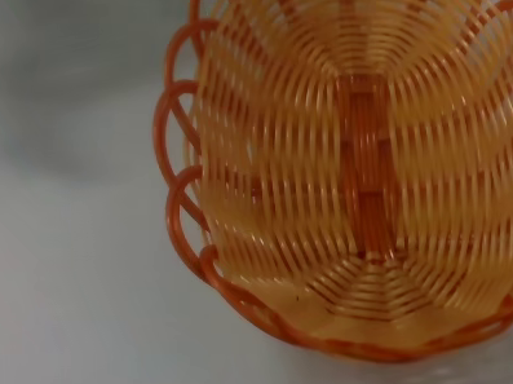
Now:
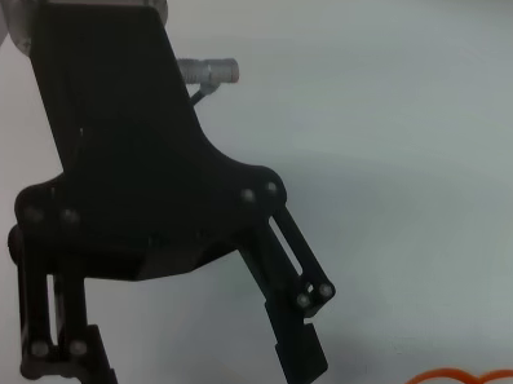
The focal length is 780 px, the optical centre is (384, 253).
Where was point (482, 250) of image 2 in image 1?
out of view
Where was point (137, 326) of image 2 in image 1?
out of view
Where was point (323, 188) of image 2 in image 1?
out of view
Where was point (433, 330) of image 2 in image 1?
out of view
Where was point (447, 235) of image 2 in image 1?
out of view
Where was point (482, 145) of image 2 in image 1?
out of view
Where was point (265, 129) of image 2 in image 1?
out of view
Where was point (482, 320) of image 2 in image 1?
out of view
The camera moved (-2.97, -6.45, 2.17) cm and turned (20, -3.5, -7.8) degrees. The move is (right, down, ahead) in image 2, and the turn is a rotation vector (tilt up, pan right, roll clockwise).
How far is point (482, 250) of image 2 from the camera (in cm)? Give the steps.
In image 1: out of view, so can't triangulate
Estimated depth ≈ 40.5 cm
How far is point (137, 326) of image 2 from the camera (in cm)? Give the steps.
In image 1: out of view, so can't triangulate
Estimated depth ≈ 34.7 cm
